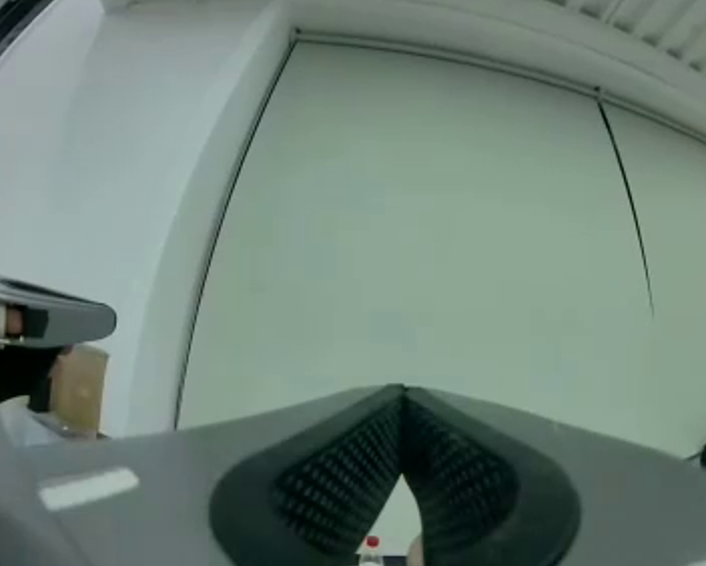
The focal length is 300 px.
Relative to the camera, the point at x=402, y=281 sits at a depth of 37.1 inches.
The estimated depth of the point at x=331, y=113 from the camera is 43.9 inches.
Looking through the camera, the point at x=580, y=155 is about 40.6 inches away.
The point at x=291, y=396 has a depth from the camera of 34.7 inches.
The distance between the lens and the point at x=237, y=95 is 37.7 inches.
Going straight from the point at x=580, y=155 to the point at x=612, y=129 covers 14.7 inches.
Along the camera's viewing axis, the point at x=612, y=129 is 42.0 inches out.
From the viewpoint of this photo, the point at x=173, y=213 is 31.7 inches away.
